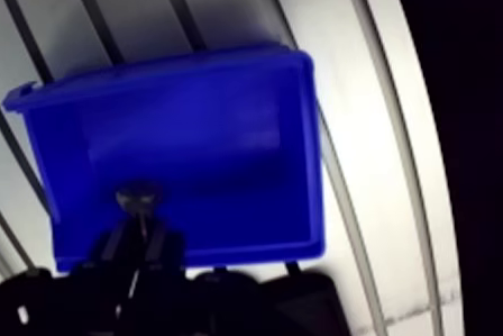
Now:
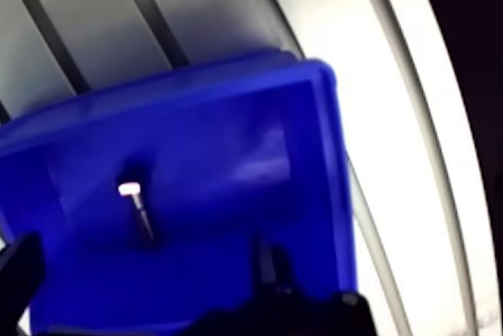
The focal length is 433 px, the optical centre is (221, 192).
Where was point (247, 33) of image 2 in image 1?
[254, 28]
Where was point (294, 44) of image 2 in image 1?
[291, 40]
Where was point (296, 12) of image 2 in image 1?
[295, 16]
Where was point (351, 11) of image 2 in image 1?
[340, 17]
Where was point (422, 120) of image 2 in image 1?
[394, 111]
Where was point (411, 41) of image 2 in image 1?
[387, 45]
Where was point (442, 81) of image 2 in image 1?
[412, 80]
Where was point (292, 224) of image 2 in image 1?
[278, 186]
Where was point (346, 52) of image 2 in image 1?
[333, 49]
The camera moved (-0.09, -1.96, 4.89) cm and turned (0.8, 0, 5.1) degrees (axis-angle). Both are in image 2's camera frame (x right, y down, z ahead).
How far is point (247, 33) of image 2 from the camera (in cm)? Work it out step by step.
In image 1: (254, 28)
Lens distortion: too large to triangulate
Depth by eye ~ 19.1 cm
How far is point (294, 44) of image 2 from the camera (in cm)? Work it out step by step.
In image 1: (291, 40)
Lens distortion: too large to triangulate
Depth by eye ~ 19.5 cm
